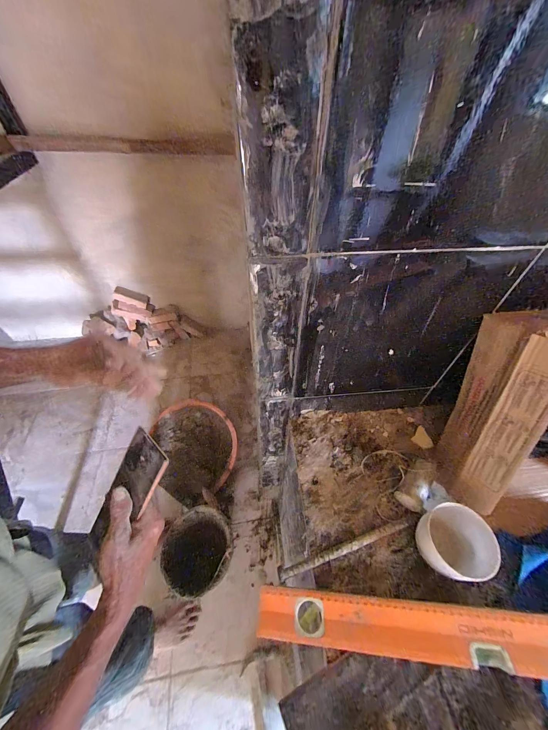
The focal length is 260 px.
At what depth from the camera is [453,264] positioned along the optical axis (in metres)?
0.343

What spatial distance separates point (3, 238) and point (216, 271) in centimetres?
98.6

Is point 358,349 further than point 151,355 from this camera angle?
No

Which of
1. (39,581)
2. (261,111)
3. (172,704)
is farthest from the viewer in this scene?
(172,704)

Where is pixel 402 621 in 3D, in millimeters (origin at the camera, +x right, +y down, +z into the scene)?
(168, 337, 347)

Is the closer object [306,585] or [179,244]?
[306,585]

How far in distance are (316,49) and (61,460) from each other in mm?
1717

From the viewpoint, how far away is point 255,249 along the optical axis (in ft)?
0.963

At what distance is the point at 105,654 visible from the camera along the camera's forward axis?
0.928 ft

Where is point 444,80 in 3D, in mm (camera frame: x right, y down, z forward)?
(135, -224, 208)

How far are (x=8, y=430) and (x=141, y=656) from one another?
4.701 feet

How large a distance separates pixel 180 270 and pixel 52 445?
3.752 ft

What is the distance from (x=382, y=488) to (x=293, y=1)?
61.0 cm

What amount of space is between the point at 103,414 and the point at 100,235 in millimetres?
936

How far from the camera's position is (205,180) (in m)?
1.146

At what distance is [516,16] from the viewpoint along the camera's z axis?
0.187 meters

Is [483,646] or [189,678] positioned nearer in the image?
[483,646]

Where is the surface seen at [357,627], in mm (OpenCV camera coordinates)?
(112, 352, 355)

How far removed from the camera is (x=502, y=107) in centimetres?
22.6

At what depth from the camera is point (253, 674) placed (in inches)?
33.34

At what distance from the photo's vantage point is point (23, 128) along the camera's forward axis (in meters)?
0.948

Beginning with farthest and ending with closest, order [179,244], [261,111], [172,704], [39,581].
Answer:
[179,244], [172,704], [39,581], [261,111]

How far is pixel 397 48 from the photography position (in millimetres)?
194
